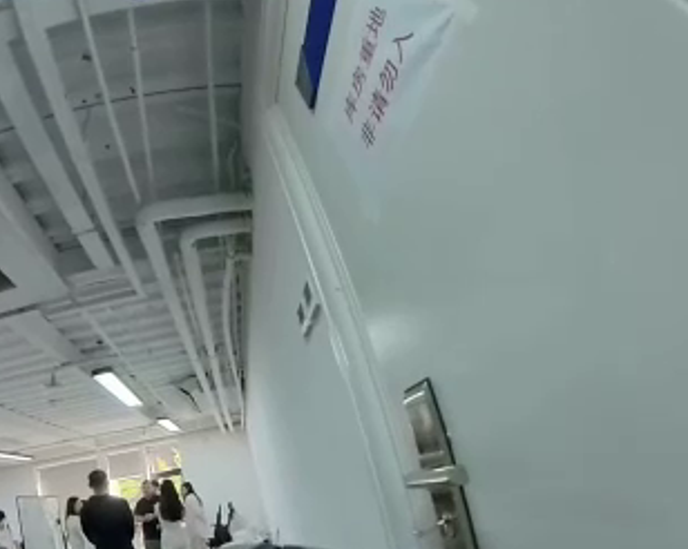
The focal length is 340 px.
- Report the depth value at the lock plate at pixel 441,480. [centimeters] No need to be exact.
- It's about 39 cm away.
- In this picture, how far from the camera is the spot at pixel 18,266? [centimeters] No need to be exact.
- The spot at pixel 18,266 sits about 122 cm away.
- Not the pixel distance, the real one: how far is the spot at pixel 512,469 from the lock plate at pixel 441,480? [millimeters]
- I get 138 mm.
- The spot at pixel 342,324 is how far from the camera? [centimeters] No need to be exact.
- 63 cm, roughly.
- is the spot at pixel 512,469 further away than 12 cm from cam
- yep
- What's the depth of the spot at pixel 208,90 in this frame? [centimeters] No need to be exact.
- It's roughly 121 cm from the lens.
